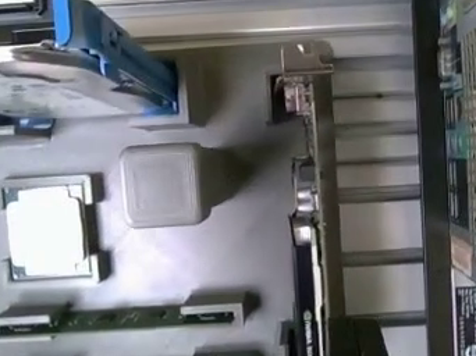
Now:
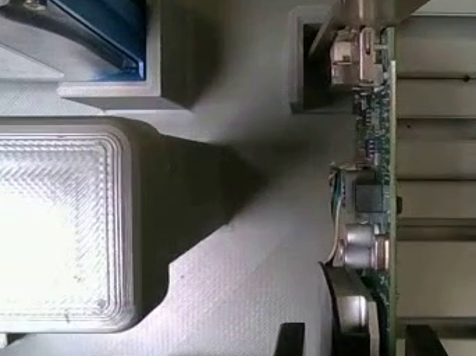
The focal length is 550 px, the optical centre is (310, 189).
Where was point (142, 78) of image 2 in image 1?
[176, 112]
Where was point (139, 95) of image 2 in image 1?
[176, 122]
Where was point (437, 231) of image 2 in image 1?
[366, 195]
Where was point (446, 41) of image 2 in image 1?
[364, 73]
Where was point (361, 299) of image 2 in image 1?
[305, 228]
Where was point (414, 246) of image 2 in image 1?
[352, 207]
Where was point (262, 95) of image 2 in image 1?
[249, 115]
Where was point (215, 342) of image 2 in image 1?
[228, 275]
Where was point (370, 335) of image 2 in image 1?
[311, 246]
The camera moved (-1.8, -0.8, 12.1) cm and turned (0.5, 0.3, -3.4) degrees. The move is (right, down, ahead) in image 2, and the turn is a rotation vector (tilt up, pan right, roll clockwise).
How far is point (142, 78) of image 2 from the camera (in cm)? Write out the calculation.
In image 1: (176, 112)
Lens distortion: small
Without the rotation = (176, 112) rotated by (-0.5, -0.3, 3.4) degrees = (178, 109)
Shift in x = 178 - 142 = 36 px
Pixels from centre = 178 - 310 = -132 px
Depth = (focal length · move right - pixels from centre · move ahead) / shift = (550 · (-1.8) - (-132) · 12.1) / 36 = (-990 - (-1597.2)) / 36 = 607.2 / 36 = 16.9 cm
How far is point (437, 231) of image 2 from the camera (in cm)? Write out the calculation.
In image 1: (366, 195)
Lens distortion: small
Without the rotation = (366, 195) rotated by (-0.5, -0.3, 3.4) degrees = (363, 203)
Shift in x = 363 - 437 = -74 px
Pixels from centre = 363 - 310 = 53 px
Depth = (focal length · move right - pixels from centre · move ahead) / shift = (550 · (-1.8) - 53 · 12.1) / (-74) = (-990 - 641.3) / (-74) = -1631.3 / (-74) = 22.0 cm
